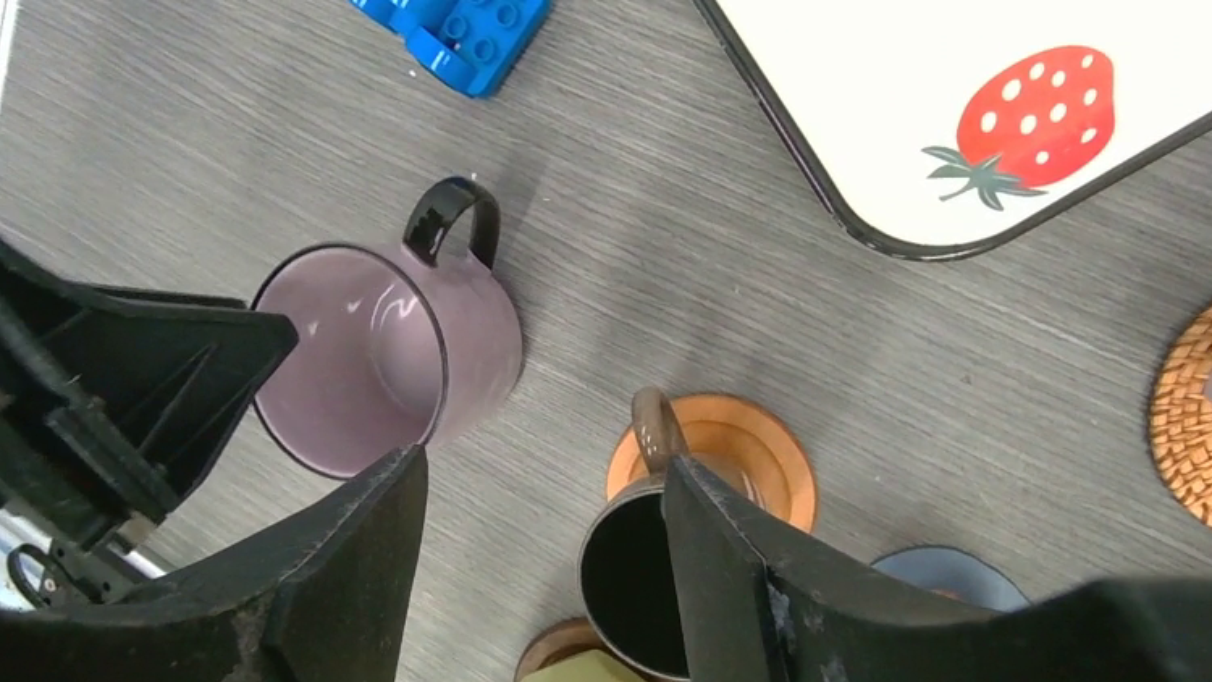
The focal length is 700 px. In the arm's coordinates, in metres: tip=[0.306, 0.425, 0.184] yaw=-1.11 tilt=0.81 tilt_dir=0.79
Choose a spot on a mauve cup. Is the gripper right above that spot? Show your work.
Mauve cup: pixel (399, 370)
Spot straight below the gripper: (631, 408)
Error right in the image ≈ -0.130 m
Error up in the image ≈ 0.002 m
Image right, in the arm's axes = (cos(yaw), sin(yaw)) = (cos(-1.11), sin(-1.11)) = (0.445, -0.896)
Image up, in the arm's axes = (-sin(yaw), cos(yaw)) = (0.896, 0.445)
Move = error right × image right + error up × image up = -0.130 × (0.445, -0.896) + 0.002 × (0.896, 0.445) = (-0.056, 0.117) m
Goal = tip + move = (0.306, 0.425) + (-0.056, 0.117) = (0.250, 0.542) m
Length of the move = √((-0.056)² + 0.117²) = 0.130 m
Lined up (within 0.02 m)? 0.130 ≥ 0.02, so no
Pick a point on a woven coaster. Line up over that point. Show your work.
Woven coaster: pixel (1190, 424)
Spot straight below the gripper: (631, 408)
Error right in the image ≈ 0.186 m
Error up in the image ≈ -0.006 m
Image right, in the arm's axes = (cos(yaw), sin(yaw)) = (cos(-1.11), sin(-1.11)) = (0.445, -0.896)
Image up, in the arm's axes = (-sin(yaw), cos(yaw)) = (0.896, 0.445)
Move = error right × image right + error up × image up = 0.186 × (0.445, -0.896) + (-0.006) × (0.896, 0.445) = (0.077, -0.169) m
Goal = tip + move = (0.306, 0.425) + (0.077, -0.169) = (0.383, 0.256) m
Length of the move = √(0.077² + (-0.169)²) = 0.186 m
Lined up before the move (within 0.02 m)? 0.186 ≥ 0.02, so no
